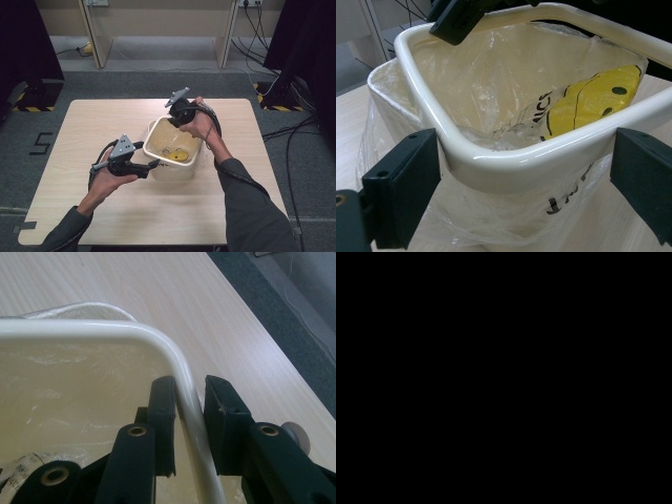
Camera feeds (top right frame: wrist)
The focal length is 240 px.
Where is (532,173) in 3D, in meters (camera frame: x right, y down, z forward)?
(0.011, 0.018, 0.090)

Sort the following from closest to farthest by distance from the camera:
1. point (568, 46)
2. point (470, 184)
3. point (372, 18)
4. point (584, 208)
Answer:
point (470, 184), point (568, 46), point (584, 208), point (372, 18)

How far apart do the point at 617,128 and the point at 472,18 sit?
0.447 ft

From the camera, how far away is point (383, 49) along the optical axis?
59.89 inches

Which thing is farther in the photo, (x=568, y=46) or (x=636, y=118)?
(x=568, y=46)

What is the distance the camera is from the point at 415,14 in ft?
4.860

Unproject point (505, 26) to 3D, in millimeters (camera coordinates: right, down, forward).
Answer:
(2, -97, 230)

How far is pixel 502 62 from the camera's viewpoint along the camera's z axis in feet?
0.801

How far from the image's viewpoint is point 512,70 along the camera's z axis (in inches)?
9.71

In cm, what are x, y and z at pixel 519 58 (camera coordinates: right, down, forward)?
(1.6, -7.0, 24.3)

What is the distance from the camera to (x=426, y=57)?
200 mm

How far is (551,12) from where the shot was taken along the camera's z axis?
0.756ft

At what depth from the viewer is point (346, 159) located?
29.5cm

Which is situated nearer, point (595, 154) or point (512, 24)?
point (595, 154)

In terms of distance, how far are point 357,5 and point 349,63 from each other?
25.82 inches

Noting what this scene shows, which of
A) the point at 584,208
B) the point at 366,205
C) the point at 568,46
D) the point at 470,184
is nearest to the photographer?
the point at 366,205

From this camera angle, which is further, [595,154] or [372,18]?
[372,18]

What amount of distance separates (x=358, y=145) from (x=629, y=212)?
0.336 m

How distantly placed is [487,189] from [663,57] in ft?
0.550

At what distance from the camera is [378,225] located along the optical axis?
6.7cm

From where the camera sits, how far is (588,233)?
22.5 cm

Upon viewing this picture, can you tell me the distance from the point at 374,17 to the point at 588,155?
165.7 cm

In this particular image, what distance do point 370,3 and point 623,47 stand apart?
156.9cm
